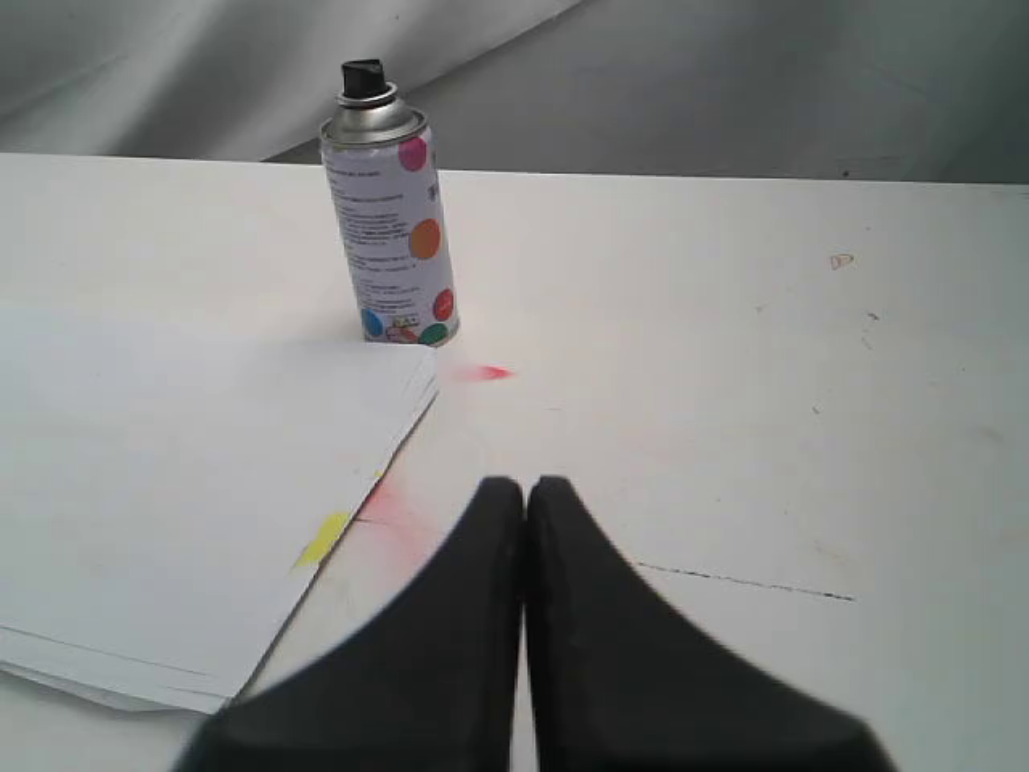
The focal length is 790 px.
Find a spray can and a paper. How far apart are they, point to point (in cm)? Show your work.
Spray can: at (389, 225), depth ≈ 42.9 cm
Paper: at (179, 484), depth ≈ 39.2 cm
Difference across the image ≈ 16.5 cm
Depth difference = 42.9 - 39.2 = 3.7 cm
Distance = √(difference across the image² + depth difference²) = √(16.5² + 3.7²) = 16.9 cm
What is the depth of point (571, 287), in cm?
53.0
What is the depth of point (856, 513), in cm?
34.7
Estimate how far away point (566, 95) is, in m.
0.937
